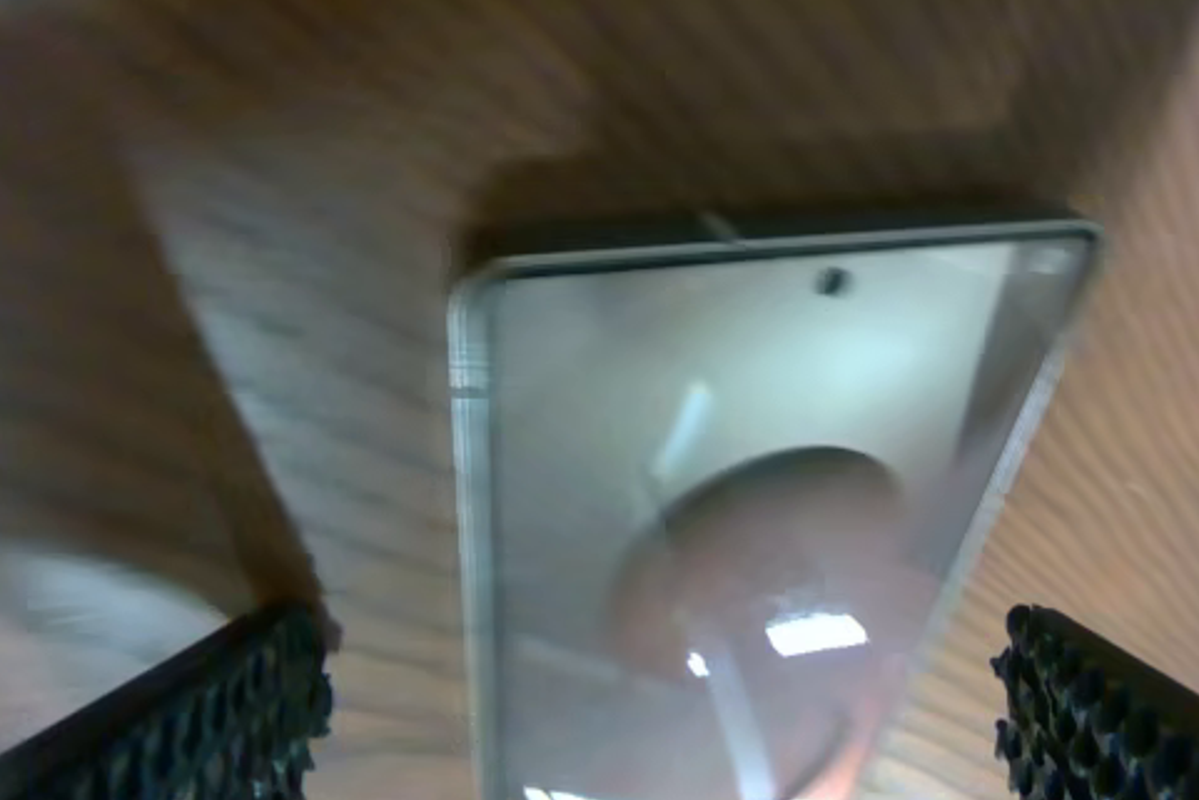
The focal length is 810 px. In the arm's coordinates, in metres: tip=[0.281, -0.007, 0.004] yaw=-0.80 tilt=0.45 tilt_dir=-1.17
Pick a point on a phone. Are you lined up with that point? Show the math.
Phone: at (751, 387)
Where the gripper would land: (621, 566)
Offset right in the image ≈ 0.017 m
Offset up in the image ≈ 0.024 m
Image right, in the arm's axes = (cos(yaw), sin(yaw)) = (cos(-0.80), sin(-0.80)) = (0.697, -0.717)
Image up, in the arm's axes = (-sin(yaw), cos(yaw)) = (0.717, 0.697)
Move = offset right × image right + offset up × image up = 0.017 × (0.697, -0.717) + 0.024 × (0.717, 0.697) = (0.029, 0.005) m
Target = tip + move = (0.281, -0.007) + (0.029, 0.005) = (0.310, -0.002) m
Distance to move = √(0.029² + 0.005²) = 0.029 m
Lined up (within 0.02 m)? 0.029 ≥ 0.02, so no
